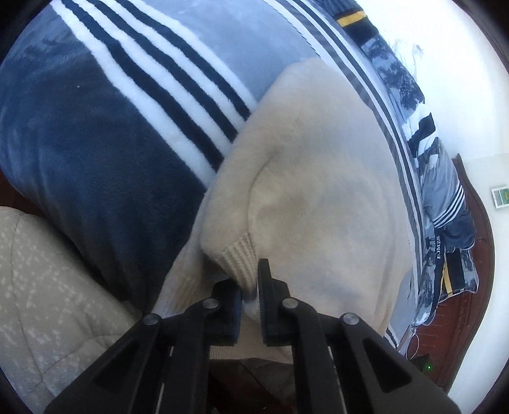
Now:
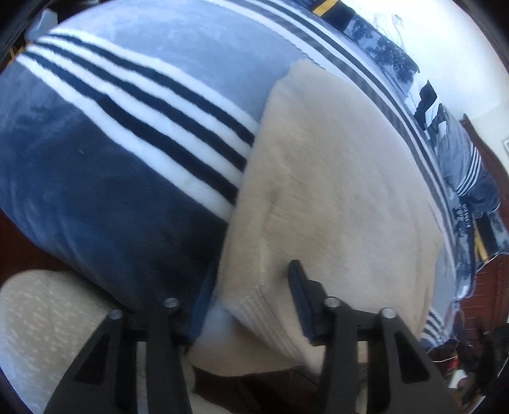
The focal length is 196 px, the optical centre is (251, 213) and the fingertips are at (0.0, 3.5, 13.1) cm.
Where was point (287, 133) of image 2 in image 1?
[282, 116]
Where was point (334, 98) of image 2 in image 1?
[333, 97]
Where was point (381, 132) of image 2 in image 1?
[374, 142]
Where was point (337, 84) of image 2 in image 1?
[342, 87]
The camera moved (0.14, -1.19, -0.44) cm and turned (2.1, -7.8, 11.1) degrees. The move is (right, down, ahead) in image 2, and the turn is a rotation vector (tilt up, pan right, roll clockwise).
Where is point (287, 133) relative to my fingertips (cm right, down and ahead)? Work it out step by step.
In image 1: (282, 116)
Lens distortion: too large to triangulate
Depth ~ 14.2 cm
Right of the camera ~ 2.8 cm
Down from the camera ~ -6.2 cm
From the fingertips = (right, down, depth) - fingertips = (2.8, -6.2, 14.2) - (0.0, 3.5, 13.1) = (2.8, -9.7, 1.1) cm
Is that point where the fingertips would close? no
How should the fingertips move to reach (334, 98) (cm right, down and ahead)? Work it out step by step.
In image 1: (333, 97)
Lens distortion: too large to triangulate
Depth ~ 18.1 cm
Right of the camera ~ 9.4 cm
Down from the camera ~ -13.0 cm
From the fingertips = (right, down, depth) - fingertips = (9.4, -13.0, 18.1) - (0.0, 3.5, 13.1) = (9.4, -16.5, 5.0) cm
Is that point where the fingertips would close? no
